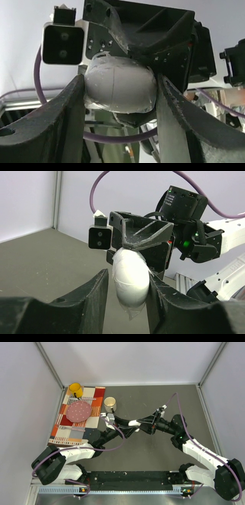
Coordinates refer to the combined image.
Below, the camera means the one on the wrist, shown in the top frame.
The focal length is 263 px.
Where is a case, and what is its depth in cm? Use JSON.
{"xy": [119, 85], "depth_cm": 13.6}
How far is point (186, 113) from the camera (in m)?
0.090
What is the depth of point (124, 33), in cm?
16.5
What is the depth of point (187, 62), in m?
0.212
